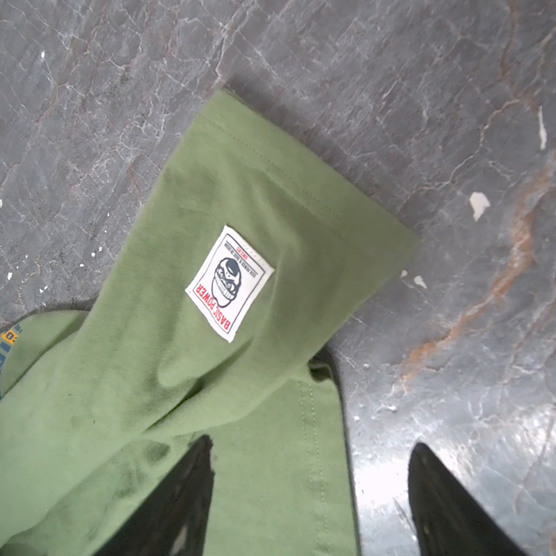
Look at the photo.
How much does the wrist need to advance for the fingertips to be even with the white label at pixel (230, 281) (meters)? 0.082 meters
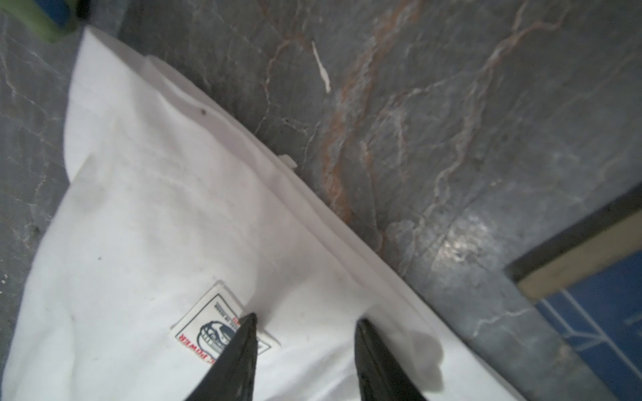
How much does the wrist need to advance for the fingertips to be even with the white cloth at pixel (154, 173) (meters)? 0.017 meters
